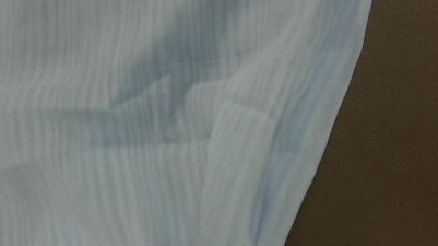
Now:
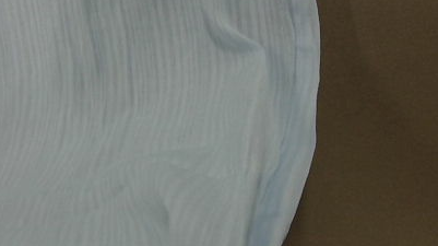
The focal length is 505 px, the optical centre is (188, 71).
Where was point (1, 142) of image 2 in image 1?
out of view
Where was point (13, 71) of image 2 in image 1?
out of view
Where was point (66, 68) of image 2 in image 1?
out of view
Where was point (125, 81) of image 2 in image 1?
out of view
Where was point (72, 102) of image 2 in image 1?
out of view
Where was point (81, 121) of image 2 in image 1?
out of view
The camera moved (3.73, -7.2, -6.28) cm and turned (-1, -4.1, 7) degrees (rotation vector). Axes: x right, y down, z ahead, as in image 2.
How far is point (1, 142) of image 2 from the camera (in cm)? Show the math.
Same point in image 1: out of view, so can't triangulate
Depth by eye ≈ 32.5 cm
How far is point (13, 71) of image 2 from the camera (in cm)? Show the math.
Same point in image 1: out of view, so can't triangulate
Depth by eye ≈ 32.5 cm
